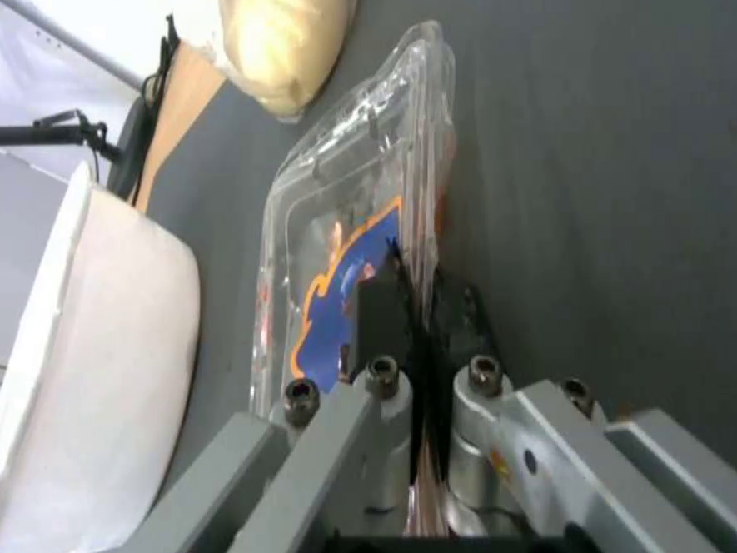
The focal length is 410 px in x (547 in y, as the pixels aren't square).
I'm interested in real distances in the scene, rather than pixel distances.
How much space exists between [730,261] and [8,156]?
1.28 m

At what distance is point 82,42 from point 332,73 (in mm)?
746

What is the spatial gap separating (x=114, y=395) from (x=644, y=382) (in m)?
0.27

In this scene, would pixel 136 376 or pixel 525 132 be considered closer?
pixel 525 132

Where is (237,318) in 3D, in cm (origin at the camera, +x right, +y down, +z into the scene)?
(-8.0, 1.9, 24.7)

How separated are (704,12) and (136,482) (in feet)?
1.08

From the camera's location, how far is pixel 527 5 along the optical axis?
144 millimetres

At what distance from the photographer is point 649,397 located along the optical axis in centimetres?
9.3

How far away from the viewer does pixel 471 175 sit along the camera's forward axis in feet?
0.47

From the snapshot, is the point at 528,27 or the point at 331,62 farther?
the point at 331,62

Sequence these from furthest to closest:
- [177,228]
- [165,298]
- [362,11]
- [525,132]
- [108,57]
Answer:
[108,57], [177,228], [165,298], [362,11], [525,132]

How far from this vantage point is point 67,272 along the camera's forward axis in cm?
22.7

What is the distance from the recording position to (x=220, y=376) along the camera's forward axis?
251 millimetres

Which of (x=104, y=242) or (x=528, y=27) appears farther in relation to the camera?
(x=104, y=242)

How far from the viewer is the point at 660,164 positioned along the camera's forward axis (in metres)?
0.10

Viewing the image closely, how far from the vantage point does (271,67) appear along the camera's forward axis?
8.37 inches

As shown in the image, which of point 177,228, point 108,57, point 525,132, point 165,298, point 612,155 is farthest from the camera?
point 108,57

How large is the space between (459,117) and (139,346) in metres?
0.22

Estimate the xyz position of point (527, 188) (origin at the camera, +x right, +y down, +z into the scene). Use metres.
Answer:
(0.051, -0.021, 0.128)

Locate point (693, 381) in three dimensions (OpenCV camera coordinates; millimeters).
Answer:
(72, 18, 89)

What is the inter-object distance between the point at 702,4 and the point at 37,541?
0.35 m

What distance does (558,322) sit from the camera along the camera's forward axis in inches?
4.42

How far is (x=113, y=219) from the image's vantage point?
0.866 feet
